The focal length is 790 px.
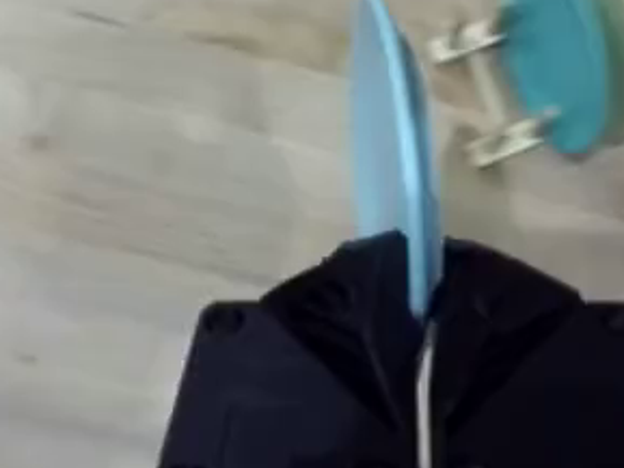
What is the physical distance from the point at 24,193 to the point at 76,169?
0.112 ft

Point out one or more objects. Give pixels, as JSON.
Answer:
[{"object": "pale blue plate", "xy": [394, 139]}]

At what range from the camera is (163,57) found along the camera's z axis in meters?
0.503

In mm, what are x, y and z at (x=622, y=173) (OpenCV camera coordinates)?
(193, -37, 471)

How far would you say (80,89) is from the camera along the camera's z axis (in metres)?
0.507

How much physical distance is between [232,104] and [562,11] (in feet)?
0.689

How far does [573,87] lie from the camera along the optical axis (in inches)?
15.91

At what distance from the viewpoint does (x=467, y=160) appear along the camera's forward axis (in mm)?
481

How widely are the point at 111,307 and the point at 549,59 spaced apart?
0.298 meters

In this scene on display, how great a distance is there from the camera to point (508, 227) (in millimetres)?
477

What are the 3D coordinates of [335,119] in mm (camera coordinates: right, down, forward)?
(15, -71, 490)

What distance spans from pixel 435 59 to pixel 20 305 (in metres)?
0.291

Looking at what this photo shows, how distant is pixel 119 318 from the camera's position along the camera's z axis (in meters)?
0.498

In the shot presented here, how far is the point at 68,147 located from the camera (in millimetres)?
506

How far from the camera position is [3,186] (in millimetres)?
509
